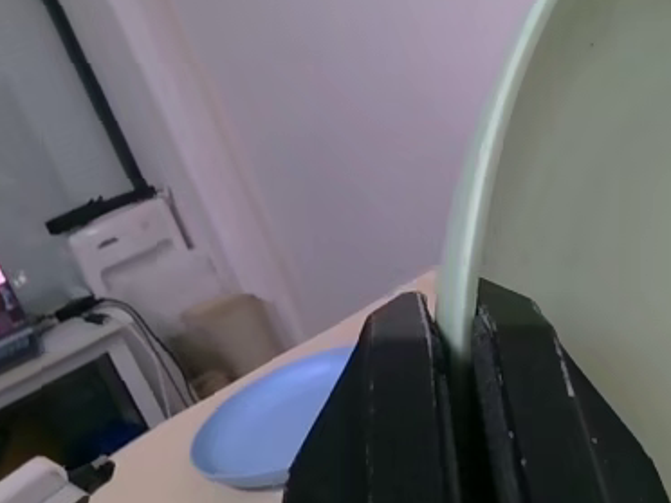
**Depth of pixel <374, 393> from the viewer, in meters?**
About 0.069 m.

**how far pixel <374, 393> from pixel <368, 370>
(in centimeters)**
About 0.3 cm.

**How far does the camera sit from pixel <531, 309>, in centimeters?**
About 7.8 cm.

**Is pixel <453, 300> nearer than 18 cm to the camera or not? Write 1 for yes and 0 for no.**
1

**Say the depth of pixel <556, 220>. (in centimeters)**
About 11.3 cm.

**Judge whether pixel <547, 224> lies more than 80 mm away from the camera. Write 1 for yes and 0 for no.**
1

